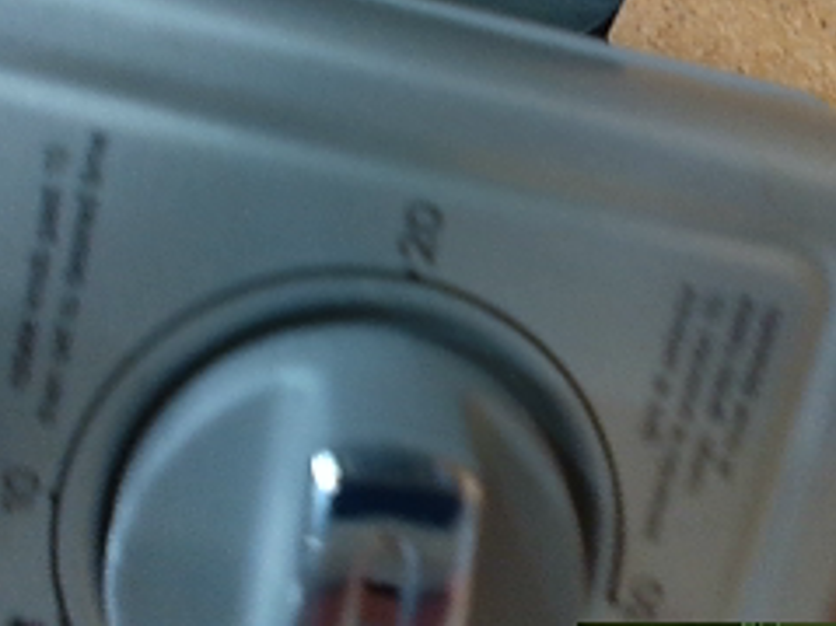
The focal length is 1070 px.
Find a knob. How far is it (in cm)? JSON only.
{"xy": [344, 477], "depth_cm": 6.4}
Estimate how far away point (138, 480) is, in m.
0.08
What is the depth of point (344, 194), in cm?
7.6
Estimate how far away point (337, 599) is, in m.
0.07
